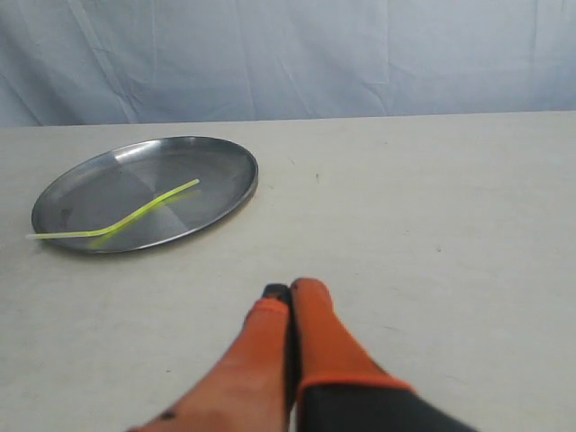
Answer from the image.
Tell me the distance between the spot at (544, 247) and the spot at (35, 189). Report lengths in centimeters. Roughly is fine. Approximately 60 cm.
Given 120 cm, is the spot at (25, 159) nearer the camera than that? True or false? true
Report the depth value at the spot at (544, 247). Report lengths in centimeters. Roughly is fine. The depth is 41 cm.
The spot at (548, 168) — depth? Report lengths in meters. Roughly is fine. Close to 0.52 m.
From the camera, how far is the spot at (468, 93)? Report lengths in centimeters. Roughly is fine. 75 cm.
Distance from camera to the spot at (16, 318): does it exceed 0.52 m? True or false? false
